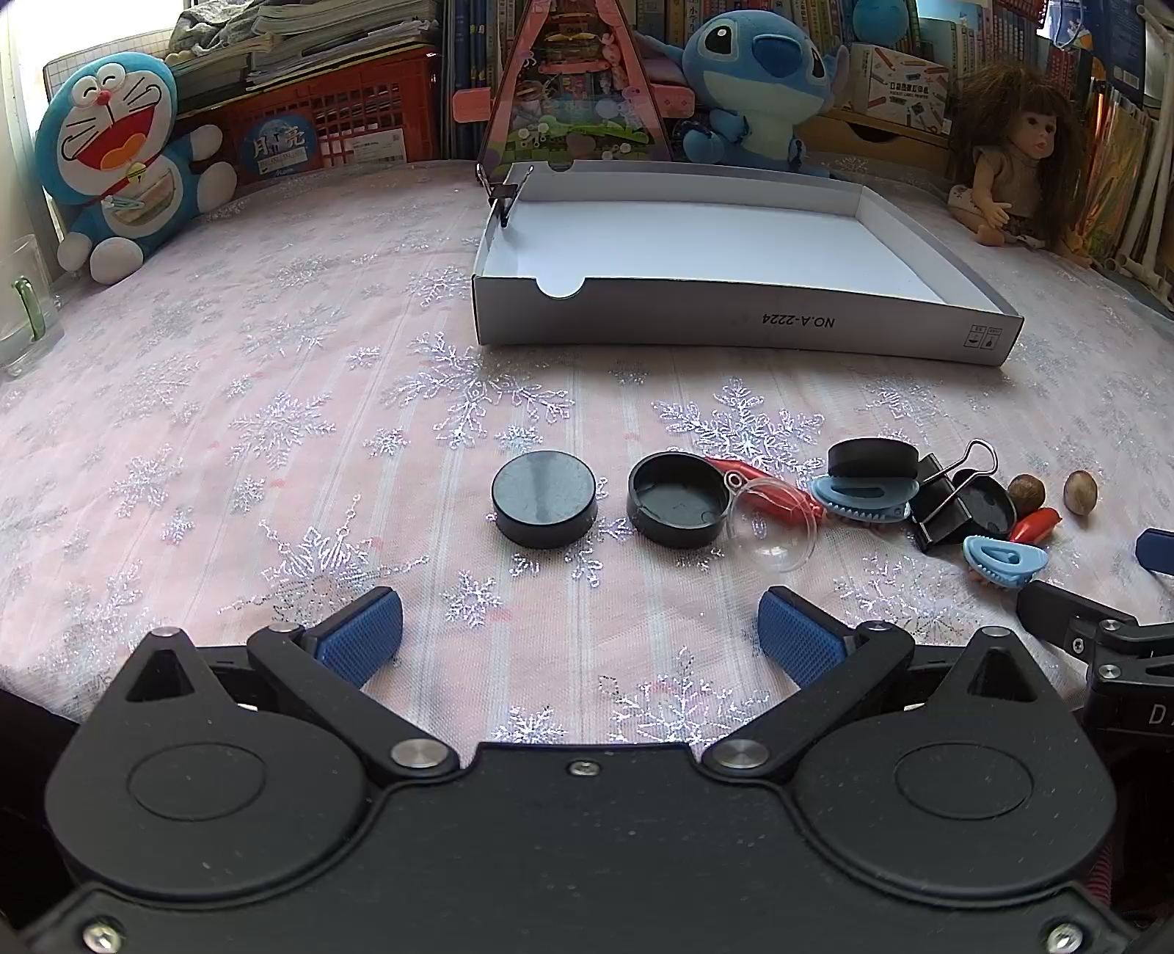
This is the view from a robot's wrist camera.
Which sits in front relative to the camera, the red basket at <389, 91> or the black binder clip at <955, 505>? The black binder clip
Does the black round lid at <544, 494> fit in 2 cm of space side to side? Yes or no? No
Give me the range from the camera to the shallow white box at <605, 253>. Around 31.7 cm
